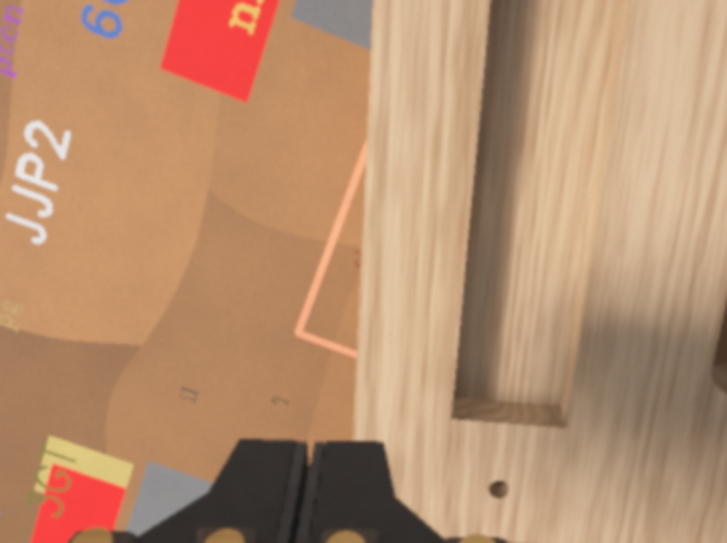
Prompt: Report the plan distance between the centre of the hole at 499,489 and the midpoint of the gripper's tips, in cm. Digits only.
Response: 4.5

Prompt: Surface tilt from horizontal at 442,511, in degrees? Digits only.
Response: 0

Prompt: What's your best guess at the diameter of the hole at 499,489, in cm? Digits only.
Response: 0.5

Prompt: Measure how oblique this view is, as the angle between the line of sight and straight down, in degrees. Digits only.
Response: 20

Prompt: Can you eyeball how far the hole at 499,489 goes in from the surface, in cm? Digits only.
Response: 0.5

